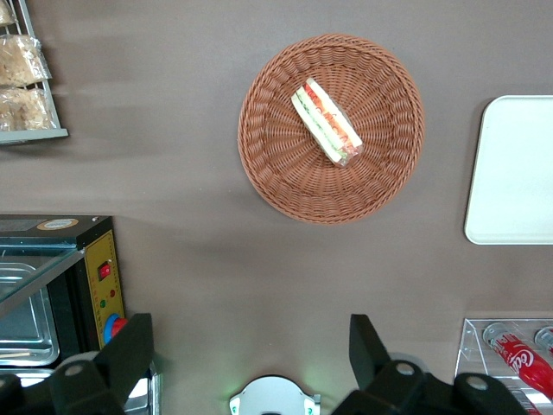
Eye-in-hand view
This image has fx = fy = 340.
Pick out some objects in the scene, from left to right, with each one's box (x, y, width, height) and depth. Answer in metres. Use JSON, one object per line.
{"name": "packaged bread", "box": [0, 35, 50, 51], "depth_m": 0.520}
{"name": "packaged bread", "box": [0, 88, 57, 43], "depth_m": 0.540}
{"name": "metal baking tray", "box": [0, 263, 59, 104], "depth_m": 0.551}
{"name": "gray metal rack", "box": [0, 0, 68, 145], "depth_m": 0.528}
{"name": "metal baking tray", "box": [0, 363, 162, 52], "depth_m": 0.687}
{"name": "black yellow toaster oven", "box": [0, 215, 124, 153], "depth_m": 0.518}
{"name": "round wicker basket", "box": [238, 35, 186, 189], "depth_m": 0.585}
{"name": "packaged bread", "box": [291, 78, 72, 89], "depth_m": 0.477}
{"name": "white rectangular tray", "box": [465, 96, 88, 149], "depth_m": 0.612}
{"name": "red cola bottle", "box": [483, 322, 70, 78], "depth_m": 0.587}

